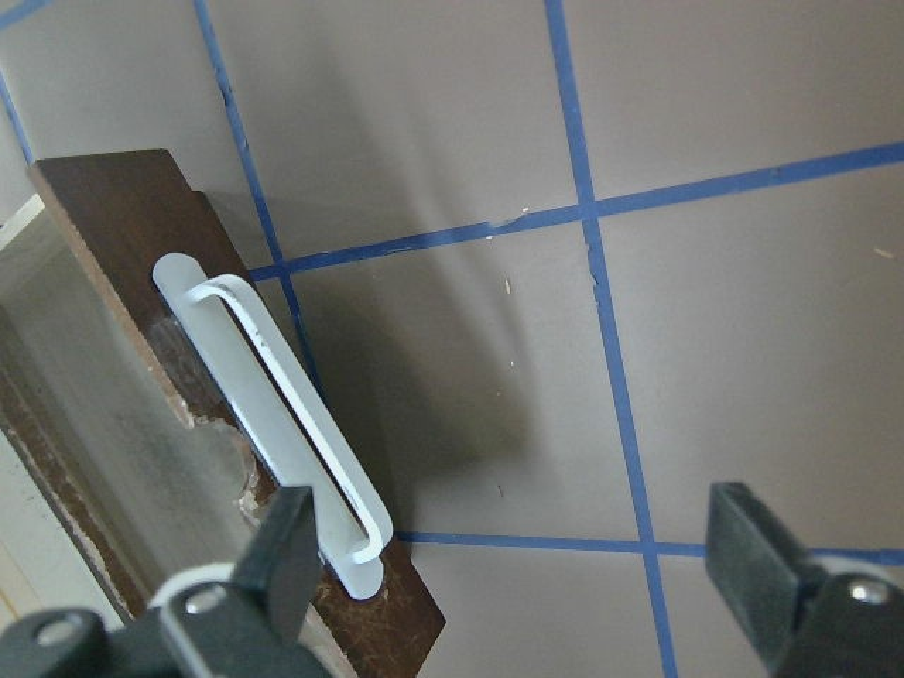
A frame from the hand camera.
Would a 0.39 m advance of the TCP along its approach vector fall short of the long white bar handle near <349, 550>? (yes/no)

no

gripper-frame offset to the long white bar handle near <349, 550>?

left: 2.9 in, down: 4.3 in, forward: 6.5 in

